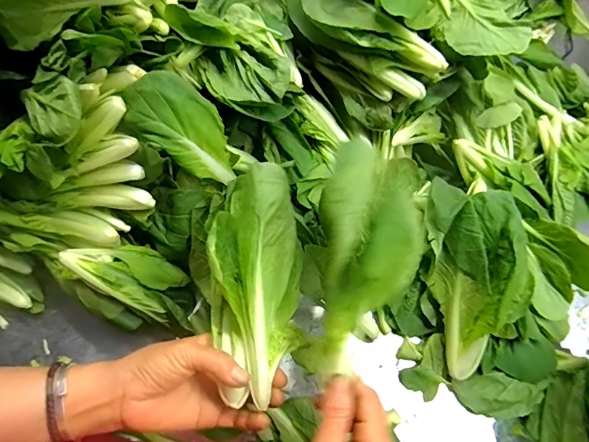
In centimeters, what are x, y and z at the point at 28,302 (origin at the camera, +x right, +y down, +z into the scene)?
(-28.0, 8.5, 42.5)

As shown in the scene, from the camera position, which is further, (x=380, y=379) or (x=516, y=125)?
(x=516, y=125)

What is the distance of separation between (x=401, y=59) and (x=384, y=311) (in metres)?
0.255

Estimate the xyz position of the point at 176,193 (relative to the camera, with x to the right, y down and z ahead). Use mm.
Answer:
(-114, -27, 392)

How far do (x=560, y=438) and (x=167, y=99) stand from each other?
0.487m

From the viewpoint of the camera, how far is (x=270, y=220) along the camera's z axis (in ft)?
1.200

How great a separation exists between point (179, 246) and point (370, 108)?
0.799 feet

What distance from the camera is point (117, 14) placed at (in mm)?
393

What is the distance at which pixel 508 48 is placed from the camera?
39.0 centimetres

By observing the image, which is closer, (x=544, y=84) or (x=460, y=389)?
(x=460, y=389)

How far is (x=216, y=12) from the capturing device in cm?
40.9

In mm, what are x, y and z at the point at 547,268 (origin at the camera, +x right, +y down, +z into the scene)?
(260, 49, 436)

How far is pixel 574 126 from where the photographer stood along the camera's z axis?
475 millimetres

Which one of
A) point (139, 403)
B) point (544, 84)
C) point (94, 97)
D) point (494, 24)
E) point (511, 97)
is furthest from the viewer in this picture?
point (544, 84)

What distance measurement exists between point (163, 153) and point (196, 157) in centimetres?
3.0

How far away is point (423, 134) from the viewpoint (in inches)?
18.09

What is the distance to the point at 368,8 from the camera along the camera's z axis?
1.317 feet

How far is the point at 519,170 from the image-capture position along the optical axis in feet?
1.483

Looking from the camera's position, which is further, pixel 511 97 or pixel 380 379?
pixel 511 97

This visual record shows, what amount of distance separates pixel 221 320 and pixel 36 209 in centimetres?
21.5

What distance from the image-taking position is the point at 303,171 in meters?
0.450

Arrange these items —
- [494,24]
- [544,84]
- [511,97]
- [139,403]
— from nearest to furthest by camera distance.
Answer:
[139,403] < [494,24] < [511,97] < [544,84]

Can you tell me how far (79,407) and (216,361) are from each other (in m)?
0.106
